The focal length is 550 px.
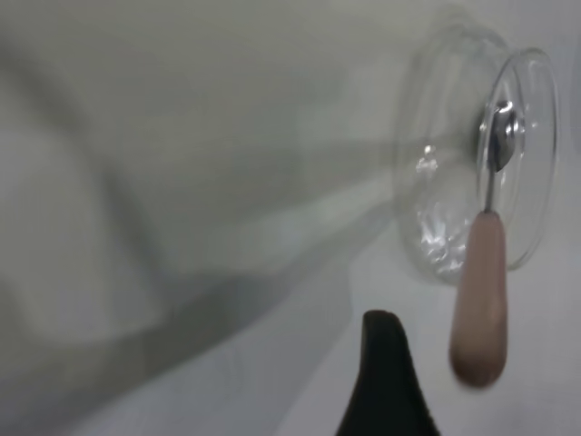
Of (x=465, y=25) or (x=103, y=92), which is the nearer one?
(x=103, y=92)

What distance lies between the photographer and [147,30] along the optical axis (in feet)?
0.352

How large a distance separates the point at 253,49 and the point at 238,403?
0.085 meters

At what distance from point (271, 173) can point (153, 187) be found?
34mm

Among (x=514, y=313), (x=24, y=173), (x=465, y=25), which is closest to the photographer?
(x=24, y=173)

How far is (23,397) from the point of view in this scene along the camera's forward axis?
0.096m

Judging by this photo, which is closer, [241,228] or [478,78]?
[241,228]

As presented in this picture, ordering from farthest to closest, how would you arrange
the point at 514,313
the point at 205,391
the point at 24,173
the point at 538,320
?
the point at 538,320 → the point at 514,313 → the point at 205,391 → the point at 24,173

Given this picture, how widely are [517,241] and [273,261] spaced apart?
175 millimetres

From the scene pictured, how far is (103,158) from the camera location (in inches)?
4.05

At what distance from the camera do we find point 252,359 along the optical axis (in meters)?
0.139

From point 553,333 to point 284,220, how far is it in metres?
0.261

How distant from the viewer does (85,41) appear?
9.8cm

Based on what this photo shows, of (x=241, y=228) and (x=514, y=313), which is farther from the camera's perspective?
(x=514, y=313)

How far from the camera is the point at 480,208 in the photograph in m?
0.234

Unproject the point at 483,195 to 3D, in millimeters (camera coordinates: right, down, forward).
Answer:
(78, -12, 235)

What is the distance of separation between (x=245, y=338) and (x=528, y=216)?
0.197 m

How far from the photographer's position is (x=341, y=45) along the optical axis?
153mm

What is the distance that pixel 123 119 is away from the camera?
0.105m

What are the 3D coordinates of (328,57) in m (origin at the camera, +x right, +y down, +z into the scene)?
(0.008, -0.045, 0.149)

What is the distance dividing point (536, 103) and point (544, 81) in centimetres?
1.4

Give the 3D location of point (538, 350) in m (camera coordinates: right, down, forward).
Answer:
(0.138, 0.072, 0.320)

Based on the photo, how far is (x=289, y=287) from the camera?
5.77 inches
